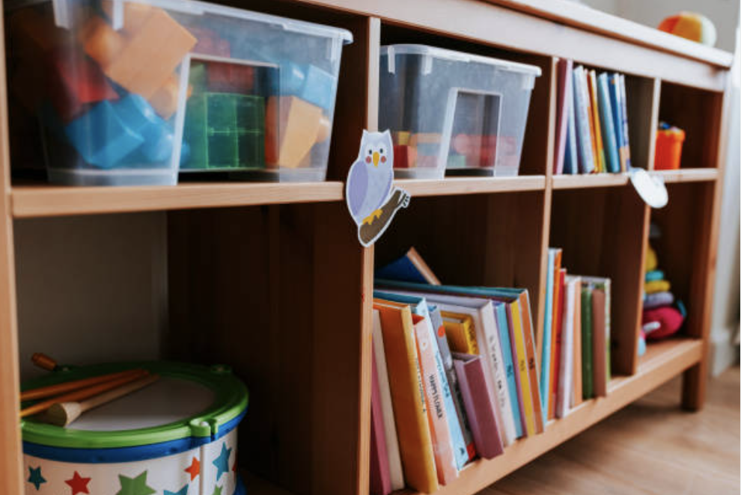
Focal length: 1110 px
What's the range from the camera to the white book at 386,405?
1.65 metres

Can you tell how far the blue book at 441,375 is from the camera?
1.71 metres

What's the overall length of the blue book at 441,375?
0.28 metres

